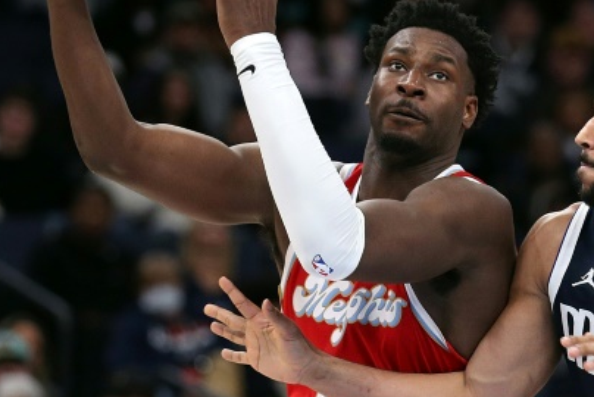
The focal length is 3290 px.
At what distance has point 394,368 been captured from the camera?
341 inches

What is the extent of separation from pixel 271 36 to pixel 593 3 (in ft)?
65.6

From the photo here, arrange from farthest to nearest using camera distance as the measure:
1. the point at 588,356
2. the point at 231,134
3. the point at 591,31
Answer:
the point at 591,31
the point at 231,134
the point at 588,356

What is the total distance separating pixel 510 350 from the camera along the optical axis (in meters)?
8.48

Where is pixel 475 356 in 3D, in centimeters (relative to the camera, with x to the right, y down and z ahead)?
(46, 41, 848)

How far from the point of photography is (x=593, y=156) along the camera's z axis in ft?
27.7

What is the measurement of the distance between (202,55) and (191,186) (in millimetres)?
15254

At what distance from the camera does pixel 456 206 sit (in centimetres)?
840

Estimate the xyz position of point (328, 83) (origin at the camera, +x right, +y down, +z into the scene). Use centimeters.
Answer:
(24, -89, 2537)

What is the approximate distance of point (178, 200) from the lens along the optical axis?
899 cm

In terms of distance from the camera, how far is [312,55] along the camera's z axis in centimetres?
2554

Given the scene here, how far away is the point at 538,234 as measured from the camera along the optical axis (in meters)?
8.86

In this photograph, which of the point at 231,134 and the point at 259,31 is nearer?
the point at 259,31

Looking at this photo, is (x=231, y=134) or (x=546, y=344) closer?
(x=546, y=344)

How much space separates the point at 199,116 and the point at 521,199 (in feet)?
7.68

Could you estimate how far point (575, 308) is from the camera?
8506 millimetres

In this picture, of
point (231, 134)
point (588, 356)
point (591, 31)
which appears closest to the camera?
point (588, 356)

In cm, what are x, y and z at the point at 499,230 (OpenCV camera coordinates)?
(53, 8, 863)

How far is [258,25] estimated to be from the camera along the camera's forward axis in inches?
321

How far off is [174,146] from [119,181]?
0.26m

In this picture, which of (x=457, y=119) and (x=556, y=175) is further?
(x=556, y=175)

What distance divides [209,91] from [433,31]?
15079 millimetres

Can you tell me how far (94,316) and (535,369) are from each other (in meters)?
12.5
